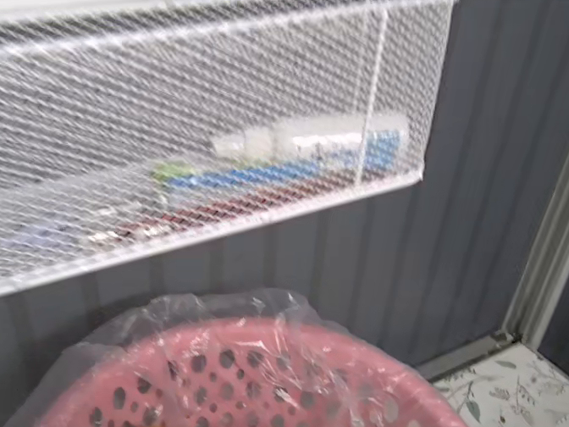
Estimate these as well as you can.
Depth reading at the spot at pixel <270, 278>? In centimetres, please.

54.8 cm

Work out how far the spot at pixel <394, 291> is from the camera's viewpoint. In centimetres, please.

66.5 cm

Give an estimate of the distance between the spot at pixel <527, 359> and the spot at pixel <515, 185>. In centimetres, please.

22.6 cm

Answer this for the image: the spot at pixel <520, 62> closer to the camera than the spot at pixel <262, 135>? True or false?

false

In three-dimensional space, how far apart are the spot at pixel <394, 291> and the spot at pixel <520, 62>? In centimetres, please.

24.8 cm

